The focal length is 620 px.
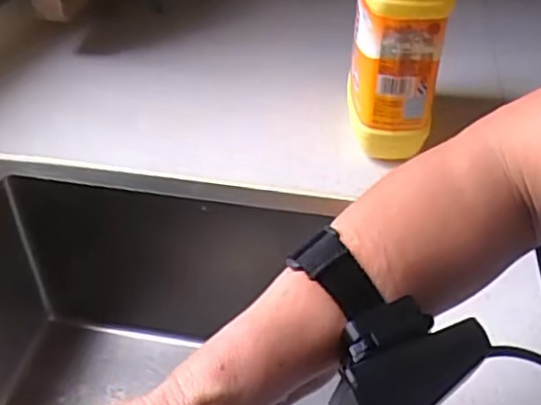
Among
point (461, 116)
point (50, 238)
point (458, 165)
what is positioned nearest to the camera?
point (458, 165)

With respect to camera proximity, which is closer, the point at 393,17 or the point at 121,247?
the point at 393,17

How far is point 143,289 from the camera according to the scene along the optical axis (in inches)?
25.76

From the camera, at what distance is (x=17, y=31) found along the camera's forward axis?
72.4 cm

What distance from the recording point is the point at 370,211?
0.298 metres

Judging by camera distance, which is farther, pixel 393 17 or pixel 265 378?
pixel 393 17

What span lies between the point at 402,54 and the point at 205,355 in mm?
332

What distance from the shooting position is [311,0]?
1.038 metres

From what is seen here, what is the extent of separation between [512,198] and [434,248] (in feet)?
0.145

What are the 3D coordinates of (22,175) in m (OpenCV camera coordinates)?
(-0.226, -0.025, 0.572)

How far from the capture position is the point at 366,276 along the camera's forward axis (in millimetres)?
285

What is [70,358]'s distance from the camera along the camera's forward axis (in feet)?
2.137

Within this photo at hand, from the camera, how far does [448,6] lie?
0.487 m

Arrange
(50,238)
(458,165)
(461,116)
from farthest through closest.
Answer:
(461,116) → (50,238) → (458,165)

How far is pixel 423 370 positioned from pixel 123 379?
1.429 feet

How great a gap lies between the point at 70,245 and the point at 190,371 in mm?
392

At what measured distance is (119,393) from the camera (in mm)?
620

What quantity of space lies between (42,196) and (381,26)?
1.127 ft

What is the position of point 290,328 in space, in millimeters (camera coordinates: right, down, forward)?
(9, 53, 270)

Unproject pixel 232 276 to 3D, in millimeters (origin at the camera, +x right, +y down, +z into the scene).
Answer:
(-38, 73, 632)

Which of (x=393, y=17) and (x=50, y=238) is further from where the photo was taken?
(x=50, y=238)

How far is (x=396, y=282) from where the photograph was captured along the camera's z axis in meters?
0.284

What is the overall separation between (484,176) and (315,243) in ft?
0.283
